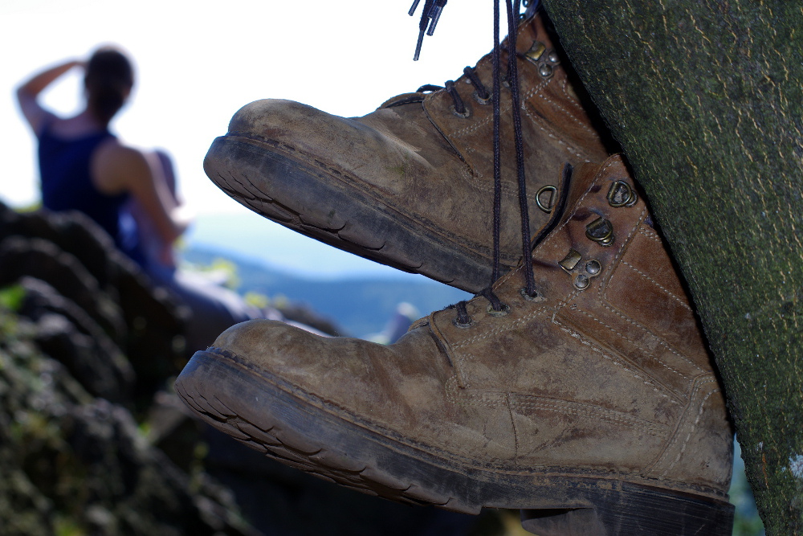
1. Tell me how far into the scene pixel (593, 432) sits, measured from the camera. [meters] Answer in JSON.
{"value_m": 1.51}
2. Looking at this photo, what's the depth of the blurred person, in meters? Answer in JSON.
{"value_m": 3.03}
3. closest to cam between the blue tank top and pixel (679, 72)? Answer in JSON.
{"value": "pixel (679, 72)"}
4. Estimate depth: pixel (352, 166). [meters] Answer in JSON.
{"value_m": 1.58}
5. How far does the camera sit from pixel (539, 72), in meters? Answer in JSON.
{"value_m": 1.65}
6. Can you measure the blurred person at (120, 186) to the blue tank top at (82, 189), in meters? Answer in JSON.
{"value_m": 0.15}
